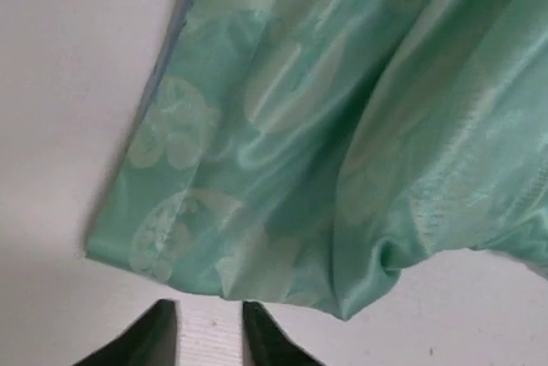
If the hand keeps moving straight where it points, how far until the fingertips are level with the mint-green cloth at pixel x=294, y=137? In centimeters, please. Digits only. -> 8.4
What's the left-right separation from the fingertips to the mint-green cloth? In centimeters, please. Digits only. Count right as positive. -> 3.4
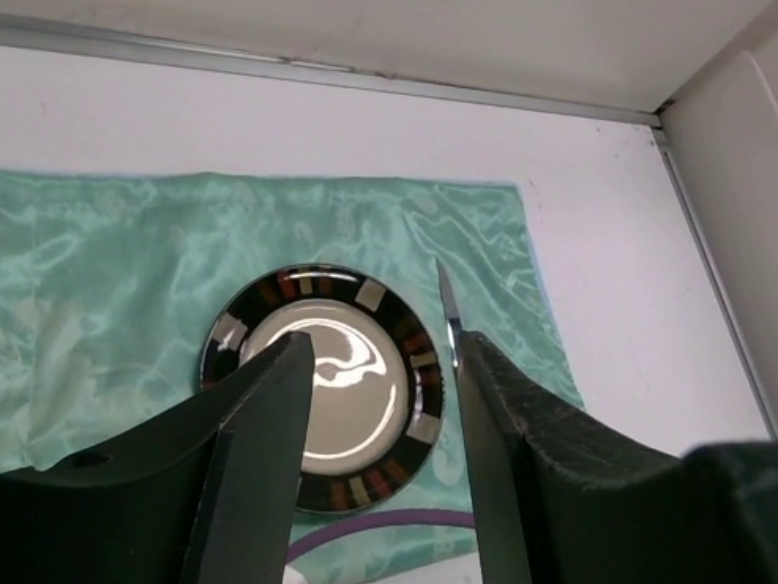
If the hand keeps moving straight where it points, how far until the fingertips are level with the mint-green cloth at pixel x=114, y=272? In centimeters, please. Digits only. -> 25.0
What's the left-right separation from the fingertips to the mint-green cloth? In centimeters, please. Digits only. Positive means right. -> -24.1
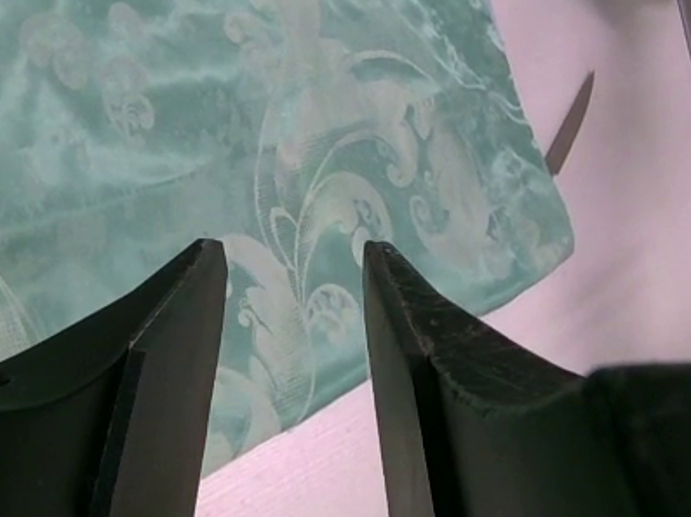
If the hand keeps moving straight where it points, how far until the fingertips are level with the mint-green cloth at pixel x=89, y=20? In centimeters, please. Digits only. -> 20.1
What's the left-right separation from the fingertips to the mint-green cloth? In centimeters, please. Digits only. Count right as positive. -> -11.0
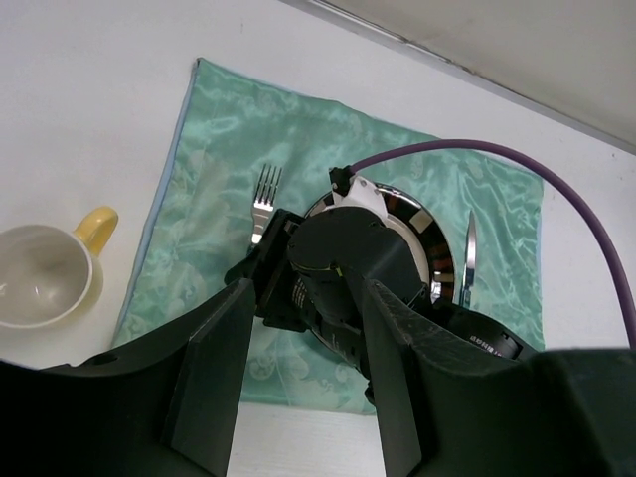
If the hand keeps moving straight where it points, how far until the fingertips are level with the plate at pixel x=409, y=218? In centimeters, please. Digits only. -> 26.7
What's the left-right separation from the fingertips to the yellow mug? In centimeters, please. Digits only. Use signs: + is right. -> -25.4
